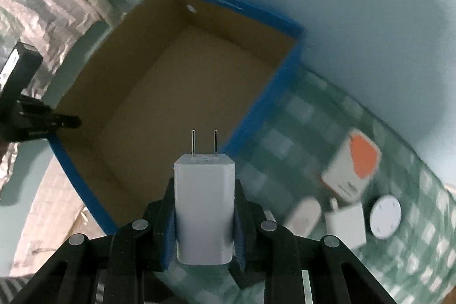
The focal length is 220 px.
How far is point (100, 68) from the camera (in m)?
0.319
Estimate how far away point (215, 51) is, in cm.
35.6
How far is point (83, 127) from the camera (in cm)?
35.4
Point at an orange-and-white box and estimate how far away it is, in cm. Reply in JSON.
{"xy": [352, 164], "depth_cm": 24.2}
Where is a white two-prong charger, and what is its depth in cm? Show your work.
Position in the image: (204, 212)
Opposite edges: (174, 197), (234, 197)
Span in pixels = 234 − 174 = 60 px
Real span ≈ 2.6 cm
Distance from the camera = focal length × real span ÷ span in pixels = 220 × 2.6 ÷ 60 = 9.5 cm
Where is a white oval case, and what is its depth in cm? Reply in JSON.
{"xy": [304, 212], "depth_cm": 25.4}
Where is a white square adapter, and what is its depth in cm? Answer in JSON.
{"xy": [347, 221], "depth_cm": 22.3}
